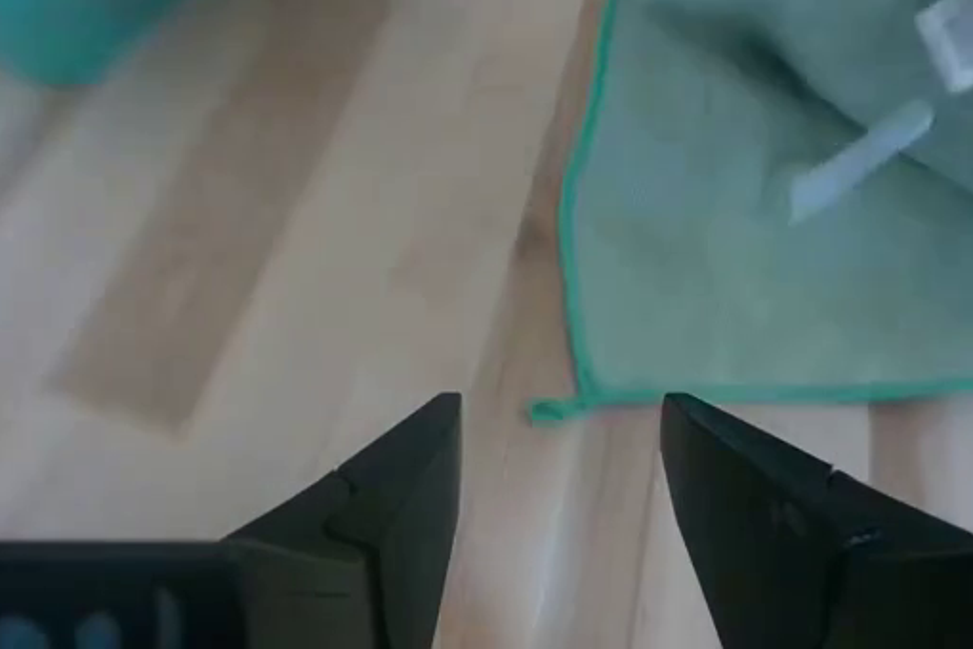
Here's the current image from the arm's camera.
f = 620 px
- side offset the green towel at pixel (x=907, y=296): right by 7.4 inches
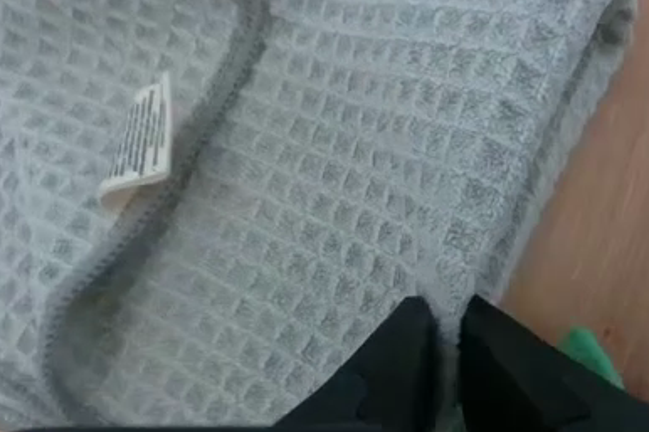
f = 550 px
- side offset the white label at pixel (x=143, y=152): left by 2.6 inches
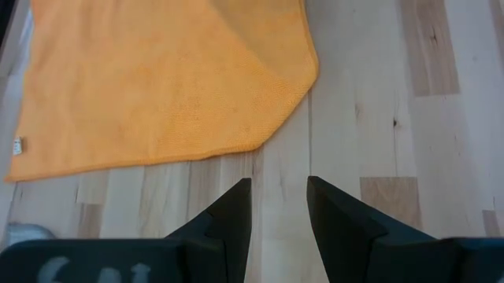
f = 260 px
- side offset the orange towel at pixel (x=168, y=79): left by 4.4 inches
